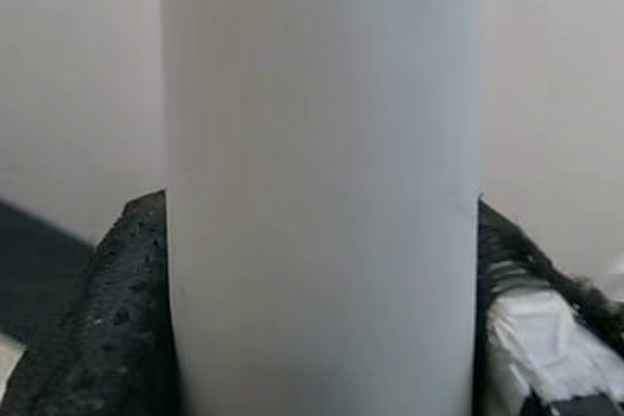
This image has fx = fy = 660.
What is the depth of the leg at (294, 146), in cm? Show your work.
Real size ≈ 2.9 cm
Endpoints: (168, 146), (477, 146)
Apparent size = 477 − 168 = 309 px
Distance from the camera = focal length × real size ÷ apparent size = 660 × 2.9 ÷ 309 = 6.2 cm
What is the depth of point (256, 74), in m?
0.057
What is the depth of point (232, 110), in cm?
5.8
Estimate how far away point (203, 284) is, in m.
0.061
